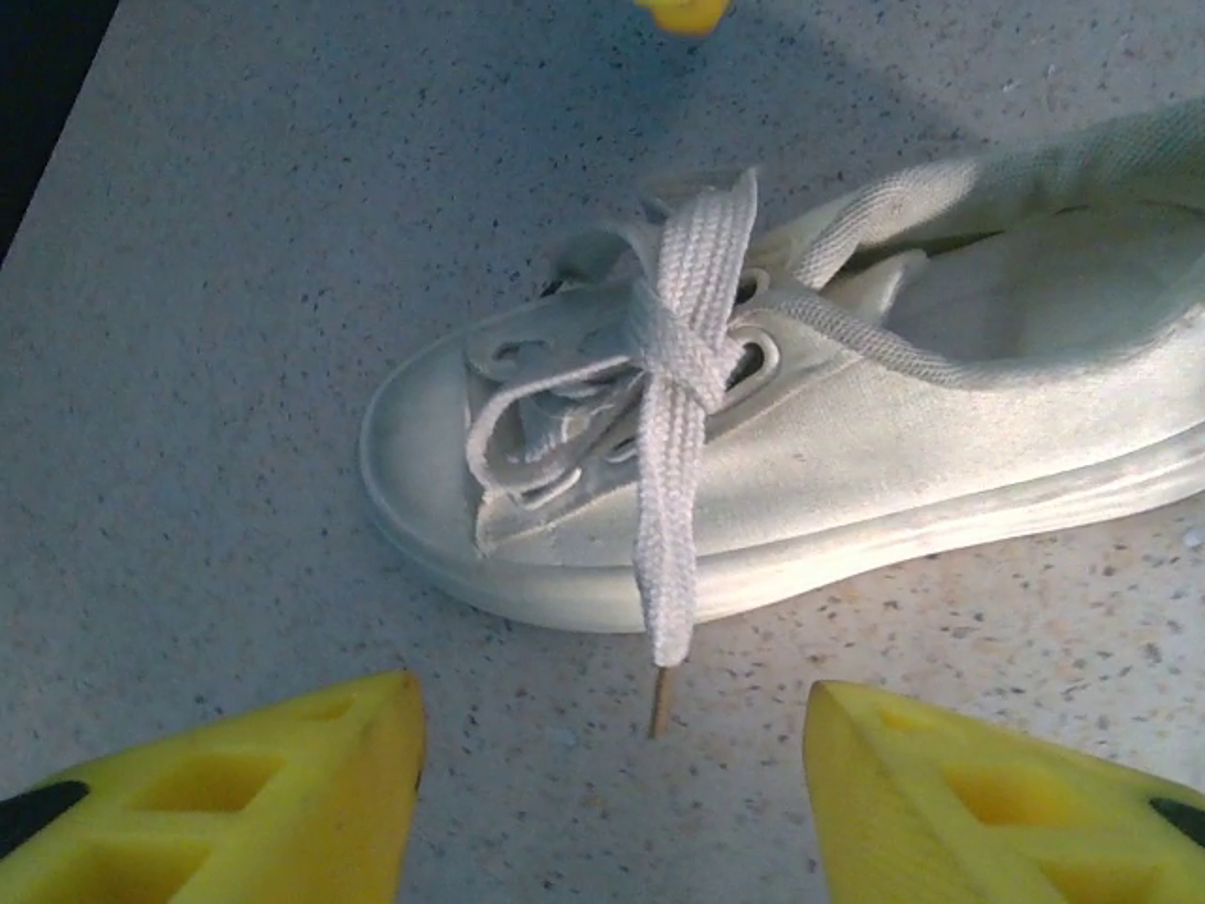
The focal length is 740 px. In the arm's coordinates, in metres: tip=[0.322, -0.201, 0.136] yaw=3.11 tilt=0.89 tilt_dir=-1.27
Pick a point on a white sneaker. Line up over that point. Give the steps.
White sneaker: pixel (848, 434)
Where the gripper would land: (782, 720)
Error right in the picture ≈ 0.029 m
Error up in the picture ≈ 0.054 m
Picture right, in the arm's axes = (cos(yaw), sin(yaw)) = (cos(3.11), sin(3.11)) = (-1.000, 0.032)
Picture up, in the arm's axes = (-sin(yaw), cos(yaw)) = (-0.032, -1.000)
Move = error right * picture right + error up * picture up = 0.029 * (-1.000, 0.032) + 0.054 * (-0.032, -1.000) = (-0.031, -0.053) m
Target = tip + move = (0.322, -0.201) + (-0.031, -0.053) = (0.291, -0.254) m
Length of the move = sqrt((-0.031)^2 + (-0.053)^2) = 0.061 m
Lined up before the move (within 0.02 m)? 0.061 >= 0.02, so no
